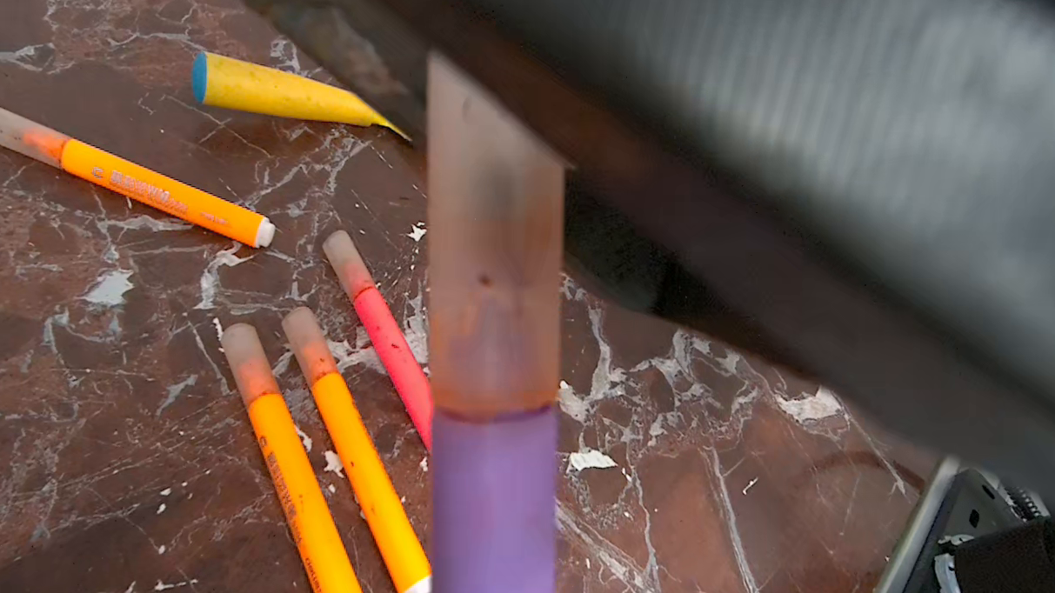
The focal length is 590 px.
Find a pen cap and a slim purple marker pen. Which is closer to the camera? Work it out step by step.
Pen cap: at (5, 129), depth ~ 27.3 cm
Slim purple marker pen: at (475, 476), depth ~ 6.3 cm
Comparison: 6.3 < 27.3
Answer: slim purple marker pen
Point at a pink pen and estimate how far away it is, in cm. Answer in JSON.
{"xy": [377, 317], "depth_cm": 29.4}
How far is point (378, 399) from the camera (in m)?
0.28
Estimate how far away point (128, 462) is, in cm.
23.1
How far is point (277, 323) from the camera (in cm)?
28.6
